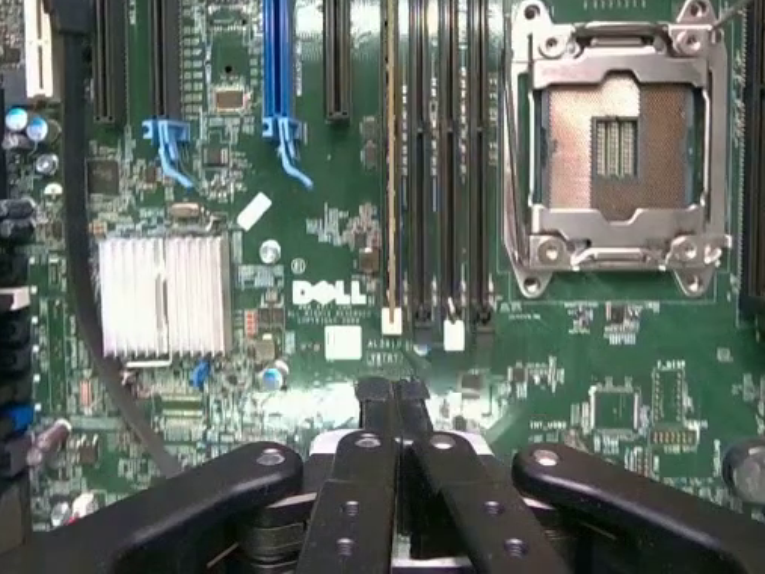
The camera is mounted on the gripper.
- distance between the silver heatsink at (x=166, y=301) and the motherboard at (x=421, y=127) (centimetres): 11
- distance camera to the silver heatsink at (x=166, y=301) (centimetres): 21
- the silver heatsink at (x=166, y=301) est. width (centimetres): 4
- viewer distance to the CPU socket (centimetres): 20
